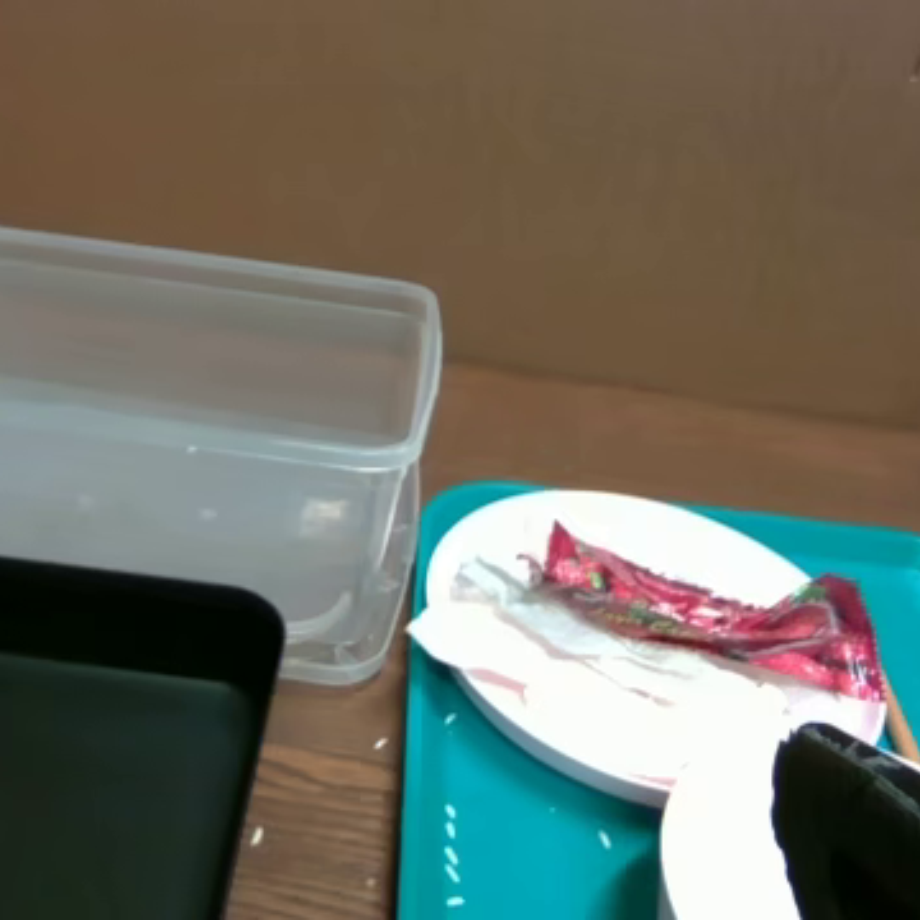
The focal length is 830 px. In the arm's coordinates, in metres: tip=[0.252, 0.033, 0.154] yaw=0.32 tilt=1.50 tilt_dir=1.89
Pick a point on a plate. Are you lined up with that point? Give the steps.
Plate: at (673, 540)
Spot straight below the gripper: below the picture
Gap right in the picture: about 0.161 m
Gap up in the picture: about 0.273 m
Picture right, in the arm's axes = (cos(yaw), sin(yaw)) = (cos(0.32), sin(0.32)) = (0.949, 0.315)
Picture up, in the arm's axes = (-sin(yaw), cos(yaw)) = (-0.315, 0.949)
Move = gap right * picture right + gap up * picture up = 0.161 * (0.949, 0.315) + 0.273 * (-0.315, 0.949) = (0.067, 0.310) m
Target = tip + move = (0.252, 0.033) + (0.067, 0.310) = (0.319, 0.343) m
Length of the move = sqrt(0.067^2 + 0.310^2) = 0.317 m
Lined up (within 0.02 m)? 0.317 >= 0.02, so no
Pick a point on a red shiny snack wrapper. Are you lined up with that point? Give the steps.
Red shiny snack wrapper: at (803, 637)
Spot straight below the gripper: below the picture
Gap right in the picture: about 0.169 m
Gap up in the picture: about 0.167 m
Picture right, in the arm's axes = (cos(yaw), sin(yaw)) = (cos(0.32), sin(0.32)) = (0.949, 0.315)
Picture up, in the arm's axes = (-sin(yaw), cos(yaw)) = (-0.315, 0.949)
Move = gap right * picture right + gap up * picture up = 0.169 * (0.949, 0.315) + 0.167 * (-0.315, 0.949) = (0.108, 0.212) m
Target = tip + move = (0.252, 0.033) + (0.108, 0.212) = (0.360, 0.245) m
Length of the move = sqrt(0.108^2 + 0.212^2) = 0.238 m
Lined up (within 0.02 m)? 0.238 >= 0.02, so no
